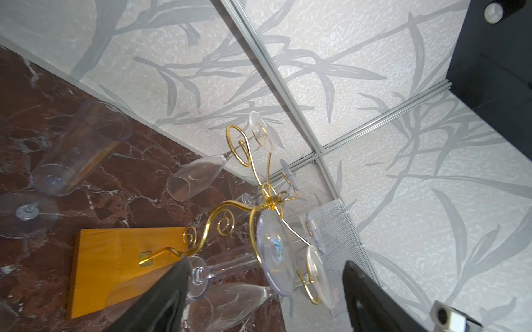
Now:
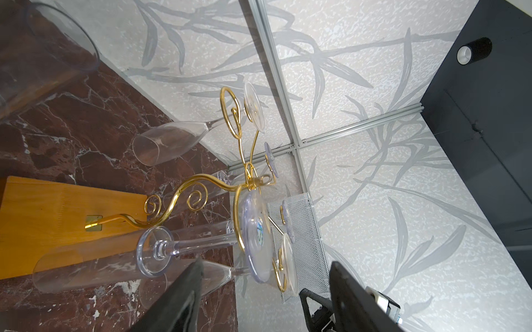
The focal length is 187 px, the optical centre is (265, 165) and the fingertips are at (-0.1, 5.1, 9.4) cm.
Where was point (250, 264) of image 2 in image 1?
[270, 281]
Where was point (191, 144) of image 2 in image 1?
[215, 175]
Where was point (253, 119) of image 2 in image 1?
[262, 143]
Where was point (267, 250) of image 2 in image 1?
[289, 264]
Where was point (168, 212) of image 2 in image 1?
[203, 240]
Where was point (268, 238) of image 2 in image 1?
[289, 253]
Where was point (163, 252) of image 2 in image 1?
[200, 277]
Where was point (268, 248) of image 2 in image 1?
[290, 262]
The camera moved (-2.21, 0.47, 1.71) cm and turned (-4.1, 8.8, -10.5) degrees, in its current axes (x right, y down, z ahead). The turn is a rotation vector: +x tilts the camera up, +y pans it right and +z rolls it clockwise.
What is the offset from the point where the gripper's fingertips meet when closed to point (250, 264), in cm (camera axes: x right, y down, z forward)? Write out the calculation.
Match in image 1: (270, 281)
Lens distortion: small, but non-square pixels can throw off triangulation
Depth ~ 12.8 cm
Right of the camera ~ -1.0 cm
Down from the camera ~ 6.4 cm
Offset = (right, down, depth) - fingertips = (-1.0, 6.4, 12.8) - (-0.1, 5.1, 9.4) = (-0.9, 1.3, 3.4) cm
Is that point where the fingertips would close? no
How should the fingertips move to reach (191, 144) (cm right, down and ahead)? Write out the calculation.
Match in image 1: (215, 175)
Lens distortion: small
Corrected for the turn = (215, 175) rotated by (4.1, -8.8, 10.5) degrees = (183, 149)
Shift in x = 183 - 191 = -8 px, too small to triangulate
Depth ~ 31.0 cm
Right of the camera ~ -12.2 cm
Down from the camera ~ -3.2 cm
Offset = (right, down, depth) - fingertips = (-12.2, -3.2, 31.0) - (-0.1, 5.1, 9.4) = (-12.1, -8.3, 21.6) cm
Is that point where the fingertips would close? no
